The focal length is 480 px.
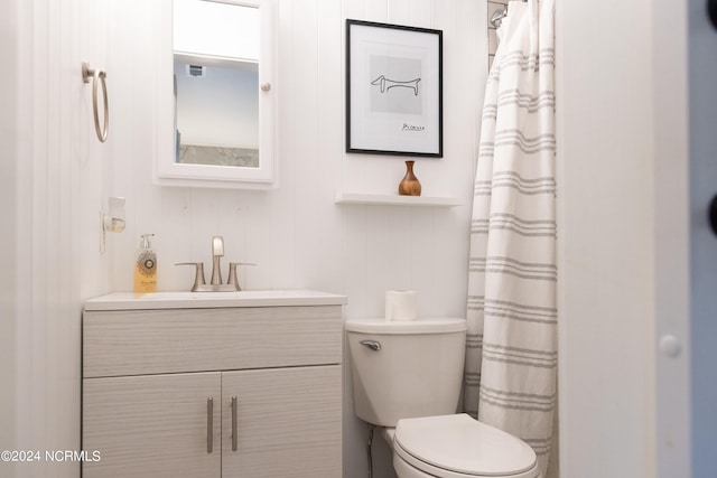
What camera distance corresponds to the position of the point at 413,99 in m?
1.95

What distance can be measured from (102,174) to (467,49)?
4.94 ft

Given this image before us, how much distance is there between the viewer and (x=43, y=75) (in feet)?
3.05

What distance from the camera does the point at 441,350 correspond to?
171 centimetres

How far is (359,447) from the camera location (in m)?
1.83

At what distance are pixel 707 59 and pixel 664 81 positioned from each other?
0.02 m

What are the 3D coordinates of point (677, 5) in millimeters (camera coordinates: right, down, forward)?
(143, -105, 213)

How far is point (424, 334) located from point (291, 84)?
106 centimetres

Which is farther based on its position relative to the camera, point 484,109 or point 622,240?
point 484,109

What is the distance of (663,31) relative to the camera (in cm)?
22

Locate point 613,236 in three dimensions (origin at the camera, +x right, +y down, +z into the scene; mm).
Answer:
(136, -1, 254)

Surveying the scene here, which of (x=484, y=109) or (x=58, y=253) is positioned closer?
(x=58, y=253)

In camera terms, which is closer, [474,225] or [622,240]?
[622,240]

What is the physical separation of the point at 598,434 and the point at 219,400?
1.20 meters

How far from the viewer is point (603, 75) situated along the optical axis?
0.26m

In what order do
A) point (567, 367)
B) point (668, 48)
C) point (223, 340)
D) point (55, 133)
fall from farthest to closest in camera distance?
1. point (223, 340)
2. point (55, 133)
3. point (567, 367)
4. point (668, 48)

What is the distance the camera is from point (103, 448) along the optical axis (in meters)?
1.22

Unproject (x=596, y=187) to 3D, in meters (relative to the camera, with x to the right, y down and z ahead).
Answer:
(0.13, -0.03, 0.27)

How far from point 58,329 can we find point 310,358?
639mm

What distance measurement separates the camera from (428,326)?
1.69 m

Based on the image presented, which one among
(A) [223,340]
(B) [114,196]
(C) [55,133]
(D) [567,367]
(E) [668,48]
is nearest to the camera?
(E) [668,48]

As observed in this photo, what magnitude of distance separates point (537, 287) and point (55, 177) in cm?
151

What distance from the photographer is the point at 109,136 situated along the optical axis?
1.62 m
